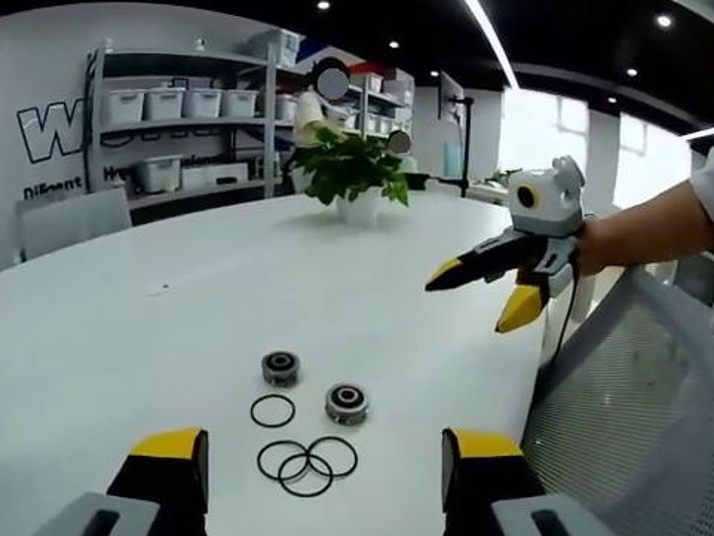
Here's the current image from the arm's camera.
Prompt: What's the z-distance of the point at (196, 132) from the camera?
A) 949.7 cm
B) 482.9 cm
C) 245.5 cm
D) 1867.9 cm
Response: C

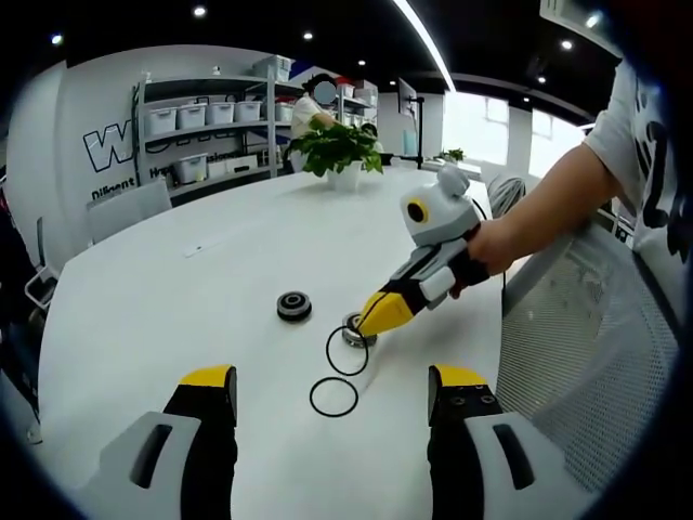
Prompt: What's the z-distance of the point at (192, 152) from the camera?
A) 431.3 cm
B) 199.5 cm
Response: B

